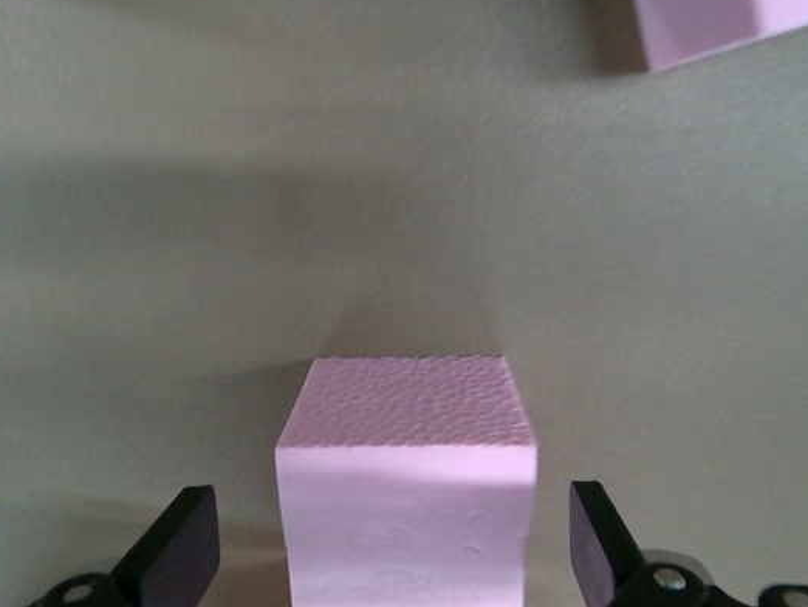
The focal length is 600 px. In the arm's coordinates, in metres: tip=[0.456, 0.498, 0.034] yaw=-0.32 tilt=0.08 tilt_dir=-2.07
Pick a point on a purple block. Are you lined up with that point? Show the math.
Purple block: pixel (407, 456)
Spot straight below the gripper: (394, 494)
Gap right in the picture ≈ 0.005 m
Gap up in the picture ≈ 0.028 m
Picture right, in the arm's axes = (cos(yaw), sin(yaw)) = (cos(-0.32), sin(-0.32)) = (0.949, -0.315)
Picture up, in the arm's axes = (-sin(yaw), cos(yaw)) = (0.315, 0.949)
Move = gap right × picture right + gap up × picture up = 0.005 × (0.949, -0.315) + 0.028 × (0.315, 0.949) = (0.014, 0.025) m
Target = tip + move = (0.456, 0.498) + (0.014, 0.025) = (0.470, 0.523) m
Length of the move = √(0.014² + 0.025²) = 0.029 m
Lined up (within 0.02 m)? 0.029 ≥ 0.02, so no
